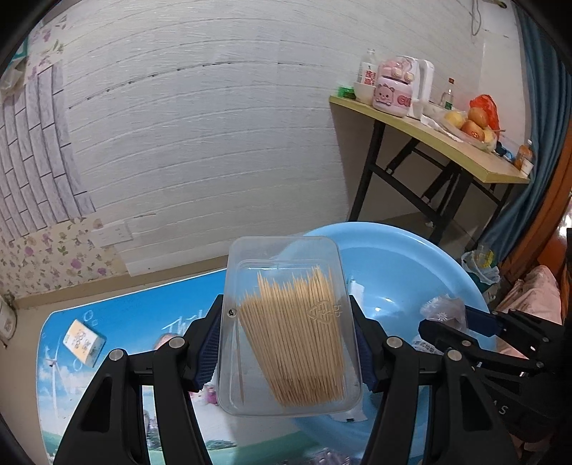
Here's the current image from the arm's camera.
Prompt: Which of the two, the folding table @ <447, 147> or the blue basin @ <393, 272>, is further from the camera? Tell me briefly.
Response: The folding table, by depth.

Prompt: Need depth of the spot at <236, 142> from the camera. (Unit: metres) Tell me briefly.
Response: Depth: 0.656 meters.

Prompt: How far away from the viewer does the spot at <308, 316> sit? (Unit: metres) Answer in a sentence.
Response: That's 0.110 meters.

Prompt: How far apart, point to point, are the blue basin @ <393, 272> and the folding table @ <447, 147>? (Unit: metres) Tell me briefly.
Response: Somewhere around 0.300 meters.

